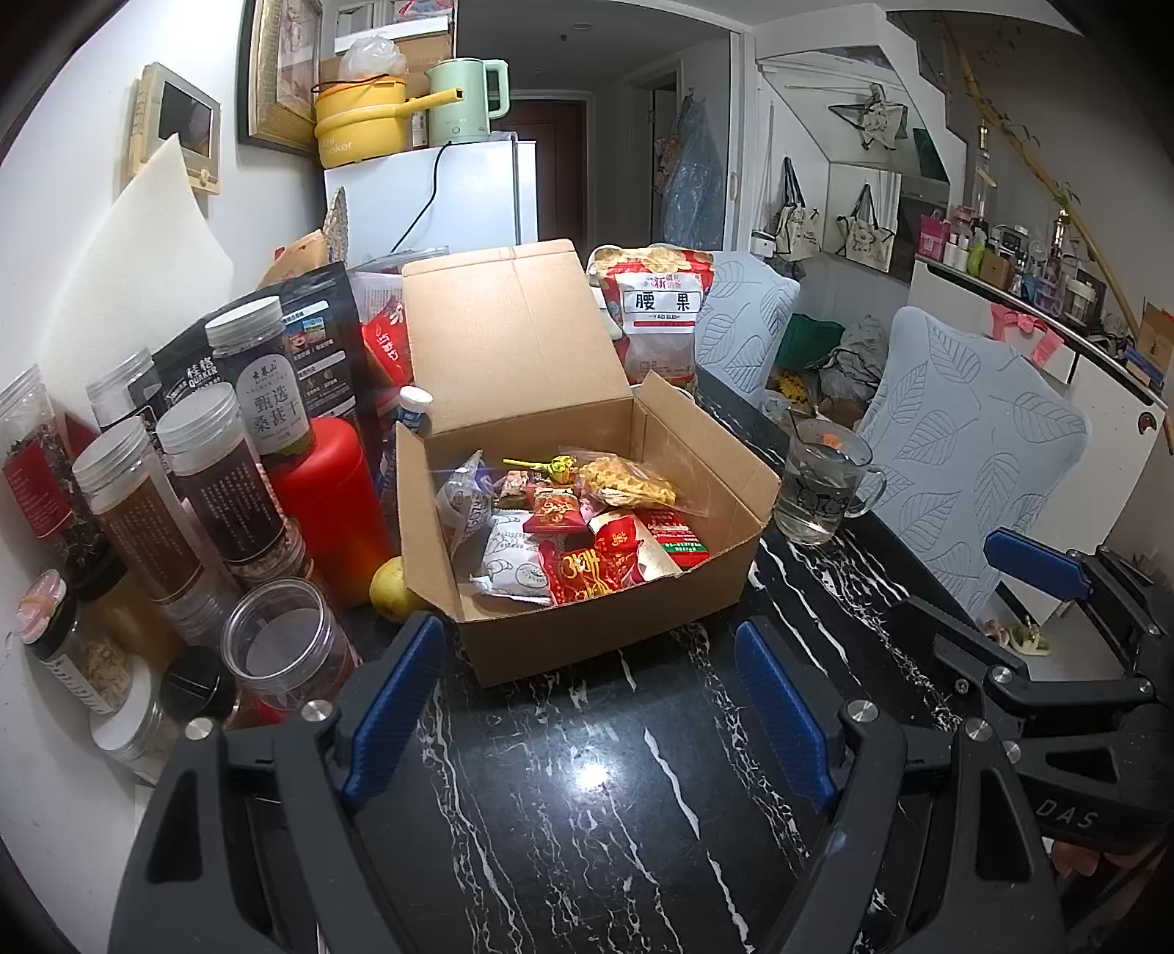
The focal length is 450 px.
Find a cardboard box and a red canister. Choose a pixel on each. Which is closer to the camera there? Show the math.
Cardboard box: pixel (511, 346), depth ≈ 47.8 cm
Red canister: pixel (328, 492), depth ≈ 30.0 cm
Depths: 30.0 < 47.8
Answer: red canister
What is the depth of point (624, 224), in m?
3.053
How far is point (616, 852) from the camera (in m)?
0.218
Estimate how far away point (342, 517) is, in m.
0.318
